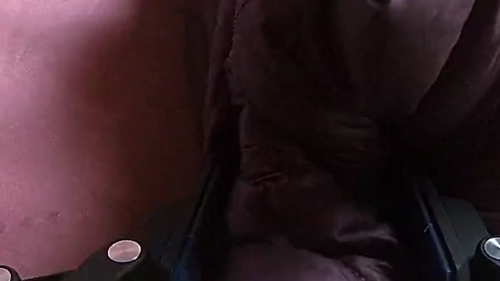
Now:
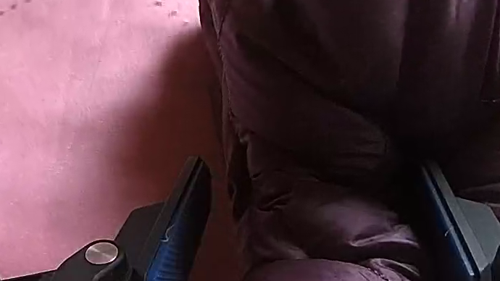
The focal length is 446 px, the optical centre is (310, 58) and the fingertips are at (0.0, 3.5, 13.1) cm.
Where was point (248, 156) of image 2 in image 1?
[240, 124]
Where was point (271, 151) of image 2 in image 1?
[270, 131]
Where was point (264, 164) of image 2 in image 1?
[258, 139]
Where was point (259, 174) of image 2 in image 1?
[251, 147]
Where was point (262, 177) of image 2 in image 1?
[254, 151]
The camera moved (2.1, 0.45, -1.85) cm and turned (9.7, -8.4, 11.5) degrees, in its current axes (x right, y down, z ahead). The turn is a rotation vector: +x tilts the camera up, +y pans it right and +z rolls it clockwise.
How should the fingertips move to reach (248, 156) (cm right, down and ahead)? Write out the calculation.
In image 1: (240, 124)
Lens distortion: small
With the camera's turn undone = (240, 124) rotated by (-9.7, 8.4, -11.5) degrees = (327, 209)
Shift in x = 327 − 248 = 79 px
Pixels from centre = 327 − 310 = 17 px
Depth = (focal length × move right − pixels from centre × move ahead) ÷ shift = (446 × 2.1 − 17 × (-1.85)) ÷ 79 = (936.6 − (-31.45)) ÷ 79 = 968.05 ÷ 79 = 12.3 cm
Right of the camera = (x − centre x) × depth ÷ focal length = (248 − 310) × 12.3 ÷ 446 = -1.7 cm
Down from the camera = (y − centre y) × depth ÷ focal length = (156 − 58) × 12.3 ÷ 446 = 2.7 cm
From the fingertips = (right, down, depth) − fingertips = (-1.7, 2.7, 12.3) − (0.0, 3.5, 13.1) = (-1.7, -0.8, -0.8) cm
If I closed now, would that point be between the fingertips? yes
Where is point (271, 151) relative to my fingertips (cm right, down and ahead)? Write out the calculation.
In image 1: (270, 131)
Lens distortion: small
With the camera's turn undone = (270, 131) rotated by (-9.7, 8.4, -11.5) degrees = (359, 211)
Shift in x = 359 − 271 = 88 px
Pixels from centre = 359 − 310 = 49 px
Depth = (focal length × move right − pixels from centre × move ahead) ÷ shift = (446 × 2.1 − 49 × (-1.85)) ÷ 88 = (936.6 − (-90.65)) ÷ 88 = 1027.25 ÷ 88 = 11.7 cm
Right of the camera = (x − centre x) × depth ÷ focal length = (271 − 310) × 11.7 ÷ 446 = -1.0 cm
Down from the camera = (y − centre y) × depth ÷ focal length = (151 − 58) × 11.7 ÷ 446 = 2.4 cm
From the fingertips = (right, down, depth) − fingertips = (-1.0, 2.4, 11.7) − (0.0, 3.5, 13.1) = (-1.0, -1.1, -1.4) cm
If I closed now, would that point be between the fingertips? maybe
